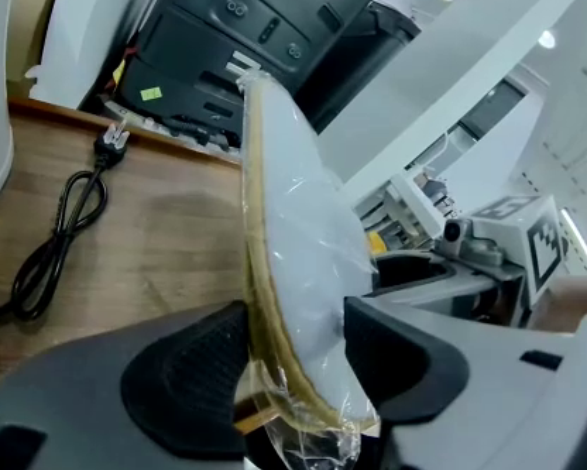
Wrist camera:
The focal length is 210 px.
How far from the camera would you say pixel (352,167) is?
Looks like 63.4 centimetres.

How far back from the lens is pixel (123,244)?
The camera is 14.7 centimetres from pixel (123,244).

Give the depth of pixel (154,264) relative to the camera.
15.8 centimetres from the camera.

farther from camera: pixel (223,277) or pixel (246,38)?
Pixel (246,38), it's more distant.

